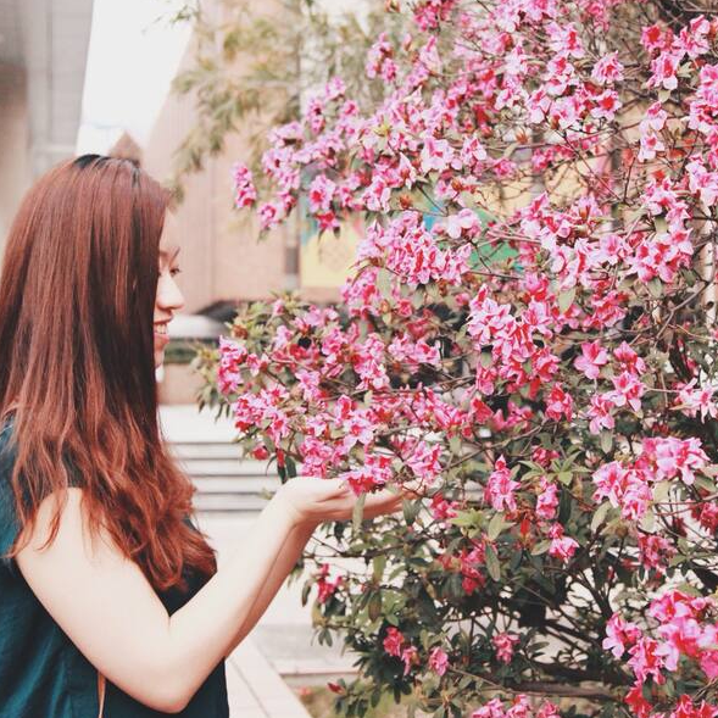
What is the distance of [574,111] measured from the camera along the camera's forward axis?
8.01 feet

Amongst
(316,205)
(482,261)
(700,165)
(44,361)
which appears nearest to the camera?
(44,361)

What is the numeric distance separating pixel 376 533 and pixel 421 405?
65cm

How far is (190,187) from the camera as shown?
112 feet

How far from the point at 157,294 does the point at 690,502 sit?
1.03m

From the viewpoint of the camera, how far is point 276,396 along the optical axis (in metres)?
2.69

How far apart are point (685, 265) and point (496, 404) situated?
82cm

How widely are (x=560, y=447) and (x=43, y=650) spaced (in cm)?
134

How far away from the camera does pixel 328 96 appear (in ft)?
11.3

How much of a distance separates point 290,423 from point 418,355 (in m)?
0.39

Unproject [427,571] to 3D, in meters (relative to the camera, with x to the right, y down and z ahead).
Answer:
(0.17, 0.54, 2.91)

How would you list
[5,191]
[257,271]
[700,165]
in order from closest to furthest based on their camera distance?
[700,165] → [5,191] → [257,271]

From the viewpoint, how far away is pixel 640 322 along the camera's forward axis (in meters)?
2.41

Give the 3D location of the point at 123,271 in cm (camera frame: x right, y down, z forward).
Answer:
(-33, -12, 162)

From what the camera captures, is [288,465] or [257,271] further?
[257,271]

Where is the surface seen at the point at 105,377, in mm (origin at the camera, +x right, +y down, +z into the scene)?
(-358, 26, 1608)

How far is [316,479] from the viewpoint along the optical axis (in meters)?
1.70

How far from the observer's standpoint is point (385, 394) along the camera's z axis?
105 inches

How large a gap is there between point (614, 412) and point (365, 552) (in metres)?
0.81

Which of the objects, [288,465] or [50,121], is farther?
[50,121]

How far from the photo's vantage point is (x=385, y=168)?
2.62 m

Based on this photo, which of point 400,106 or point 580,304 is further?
point 400,106

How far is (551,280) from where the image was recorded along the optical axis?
2366mm
